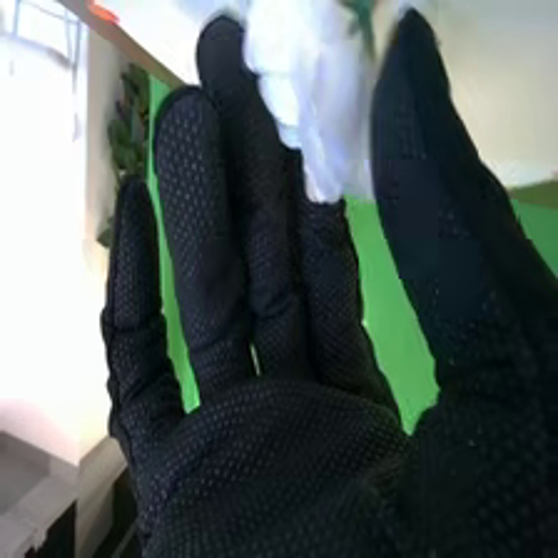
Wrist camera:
estimated depth of the point at (23, 479): 2.89 metres.
estimated depth of the point at (80, 90): 2.61 metres.
estimated depth of the point at (128, 113): 2.90 metres.
estimated depth of the point at (21, 402): 2.94 metres.
estimated depth of the point at (26, 509): 2.70 metres.
estimated depth of the point at (28, 90): 2.63 metres.
